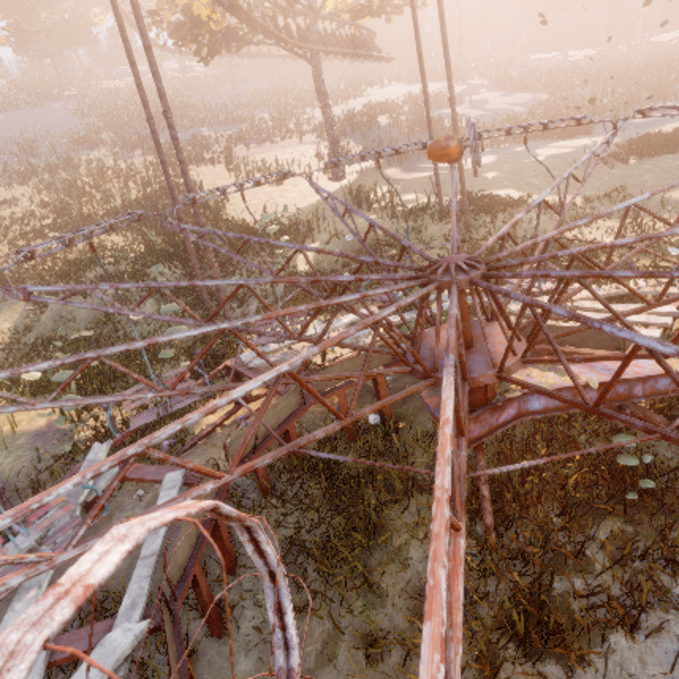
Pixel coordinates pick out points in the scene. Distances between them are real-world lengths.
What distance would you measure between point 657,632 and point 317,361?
26.4 ft

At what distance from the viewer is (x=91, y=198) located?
25.6m

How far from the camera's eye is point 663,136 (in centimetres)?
1971

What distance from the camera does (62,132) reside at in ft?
131

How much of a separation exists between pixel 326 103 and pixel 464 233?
47.2 feet

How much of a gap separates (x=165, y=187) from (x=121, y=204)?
8.56 ft

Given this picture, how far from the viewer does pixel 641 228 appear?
1258 cm

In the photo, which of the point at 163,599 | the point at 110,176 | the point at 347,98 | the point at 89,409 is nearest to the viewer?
the point at 163,599

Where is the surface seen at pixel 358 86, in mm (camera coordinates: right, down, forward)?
(1905, -25383, 47545)

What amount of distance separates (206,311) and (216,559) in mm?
8832

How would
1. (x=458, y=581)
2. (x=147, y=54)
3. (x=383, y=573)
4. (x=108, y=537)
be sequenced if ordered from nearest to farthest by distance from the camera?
(x=108, y=537) < (x=458, y=581) < (x=383, y=573) < (x=147, y=54)

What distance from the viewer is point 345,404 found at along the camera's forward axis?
27.8 ft

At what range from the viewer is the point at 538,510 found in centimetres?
592

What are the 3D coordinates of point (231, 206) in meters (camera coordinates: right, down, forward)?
(-5.23, -6.60, 24.29)

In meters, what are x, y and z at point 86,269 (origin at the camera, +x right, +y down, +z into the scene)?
(-8.78, -2.53, 17.80)

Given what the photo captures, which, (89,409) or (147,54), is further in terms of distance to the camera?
(89,409)

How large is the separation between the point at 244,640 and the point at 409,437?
360cm

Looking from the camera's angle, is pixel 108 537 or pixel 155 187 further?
pixel 155 187

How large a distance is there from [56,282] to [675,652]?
18445 millimetres

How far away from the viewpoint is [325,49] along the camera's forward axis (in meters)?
23.2

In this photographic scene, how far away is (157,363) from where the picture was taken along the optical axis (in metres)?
13.6

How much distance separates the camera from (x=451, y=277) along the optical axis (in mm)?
4262

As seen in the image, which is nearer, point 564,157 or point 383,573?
point 383,573
